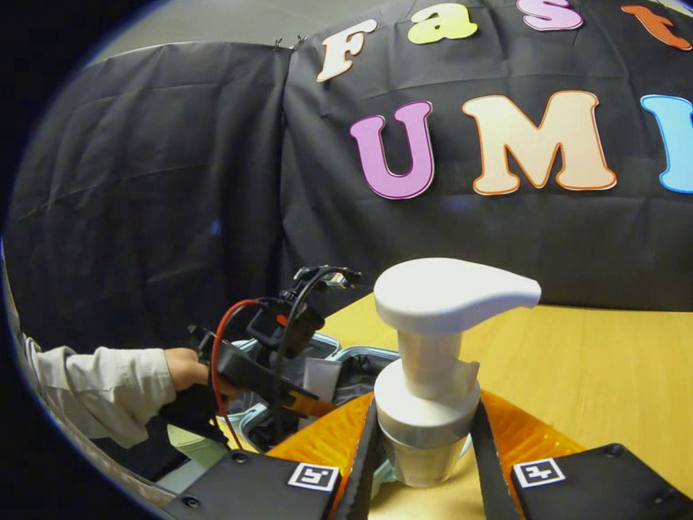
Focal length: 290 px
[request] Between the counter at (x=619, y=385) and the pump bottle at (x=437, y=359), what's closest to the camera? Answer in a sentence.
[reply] Looking at the counter at (x=619, y=385) and the pump bottle at (x=437, y=359), what sits nearer the lens is the pump bottle.
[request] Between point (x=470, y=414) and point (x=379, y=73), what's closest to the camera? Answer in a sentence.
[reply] Looking at point (x=470, y=414) and point (x=379, y=73), what sits nearer the lens is point (x=470, y=414).
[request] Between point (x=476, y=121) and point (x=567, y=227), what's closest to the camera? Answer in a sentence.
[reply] Looking at point (x=476, y=121) and point (x=567, y=227), what sits nearer the lens is point (x=567, y=227).
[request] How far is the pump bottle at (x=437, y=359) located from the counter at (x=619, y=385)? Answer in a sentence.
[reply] The segment joining the pump bottle at (x=437, y=359) and the counter at (x=619, y=385) has a length of 0.510 meters.
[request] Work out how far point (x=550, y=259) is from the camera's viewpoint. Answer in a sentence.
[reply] Relative to the camera, point (x=550, y=259) sits at a depth of 0.586 meters.
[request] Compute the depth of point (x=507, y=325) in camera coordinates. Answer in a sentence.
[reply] The distance from the camera to point (x=507, y=325) comes out to 0.583 meters.
